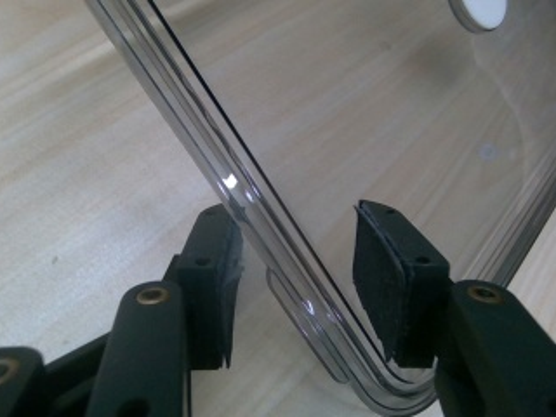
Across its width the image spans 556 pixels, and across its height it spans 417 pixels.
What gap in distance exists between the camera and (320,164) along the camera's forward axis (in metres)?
0.16

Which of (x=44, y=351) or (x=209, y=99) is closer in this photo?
(x=44, y=351)

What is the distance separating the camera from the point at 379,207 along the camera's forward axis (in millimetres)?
98

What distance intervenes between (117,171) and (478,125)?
0.568 feet

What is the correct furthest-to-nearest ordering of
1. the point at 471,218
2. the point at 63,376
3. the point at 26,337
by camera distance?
the point at 471,218 → the point at 26,337 → the point at 63,376

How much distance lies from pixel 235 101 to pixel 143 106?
0.04m

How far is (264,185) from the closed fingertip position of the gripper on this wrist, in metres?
0.04

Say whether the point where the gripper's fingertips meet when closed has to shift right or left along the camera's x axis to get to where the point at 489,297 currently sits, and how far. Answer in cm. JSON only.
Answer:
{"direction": "right", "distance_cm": 3.3}

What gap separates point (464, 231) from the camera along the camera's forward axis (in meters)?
0.17

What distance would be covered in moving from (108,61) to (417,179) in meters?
0.14

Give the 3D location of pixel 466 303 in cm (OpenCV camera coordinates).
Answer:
(3.3, 1.7, 6.7)

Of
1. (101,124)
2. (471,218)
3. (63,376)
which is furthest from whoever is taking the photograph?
(471,218)

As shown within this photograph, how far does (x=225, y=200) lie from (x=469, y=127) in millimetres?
139

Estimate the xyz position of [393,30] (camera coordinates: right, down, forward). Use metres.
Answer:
(0.060, -0.094, 0.200)

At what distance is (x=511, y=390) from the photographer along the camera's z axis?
50 mm

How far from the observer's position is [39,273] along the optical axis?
0.365 ft

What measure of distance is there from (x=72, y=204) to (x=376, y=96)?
0.454 feet

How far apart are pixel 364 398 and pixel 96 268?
91 millimetres

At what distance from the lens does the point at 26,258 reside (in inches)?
4.39

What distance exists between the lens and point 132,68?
13.9cm

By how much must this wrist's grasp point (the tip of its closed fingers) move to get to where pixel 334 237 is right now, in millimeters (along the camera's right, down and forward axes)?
(17, 3, 32)

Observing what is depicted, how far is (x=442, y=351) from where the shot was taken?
7.4cm

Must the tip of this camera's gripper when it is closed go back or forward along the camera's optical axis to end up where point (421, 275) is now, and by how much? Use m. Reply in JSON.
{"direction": "back", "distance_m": 0.041}

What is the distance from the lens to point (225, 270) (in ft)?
0.26

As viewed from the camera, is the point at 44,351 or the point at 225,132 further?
the point at 225,132

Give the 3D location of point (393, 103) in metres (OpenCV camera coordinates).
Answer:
(0.055, -0.050, 0.182)

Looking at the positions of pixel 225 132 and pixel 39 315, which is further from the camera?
pixel 225 132
